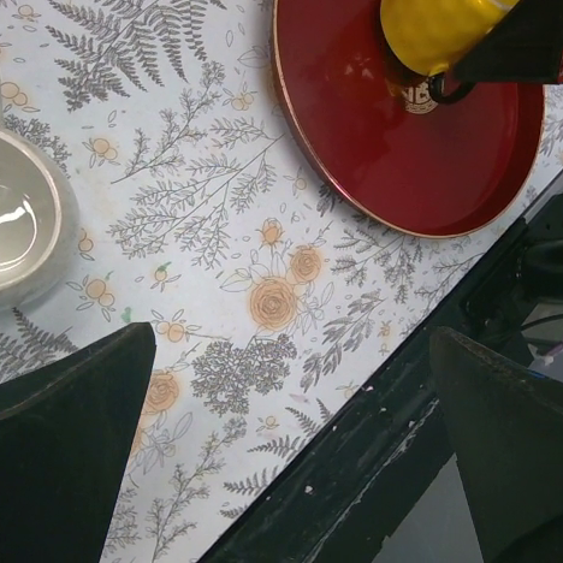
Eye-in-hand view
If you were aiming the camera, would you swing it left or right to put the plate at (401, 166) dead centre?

right

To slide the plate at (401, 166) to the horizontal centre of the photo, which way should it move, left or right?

left

